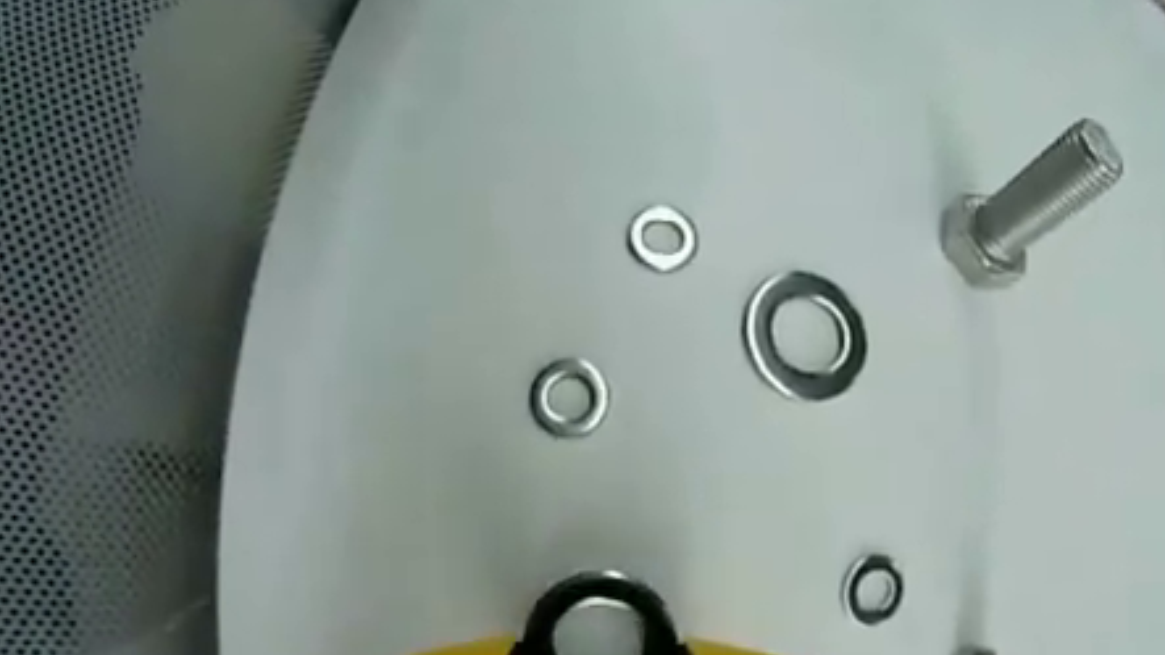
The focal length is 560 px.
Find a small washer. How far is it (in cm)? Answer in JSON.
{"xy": [666, 259], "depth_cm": 14.7}
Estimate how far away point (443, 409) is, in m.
0.140
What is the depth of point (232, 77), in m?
0.145
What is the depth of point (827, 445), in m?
0.136
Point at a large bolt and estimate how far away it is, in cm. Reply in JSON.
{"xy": [992, 230], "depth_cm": 12.8}
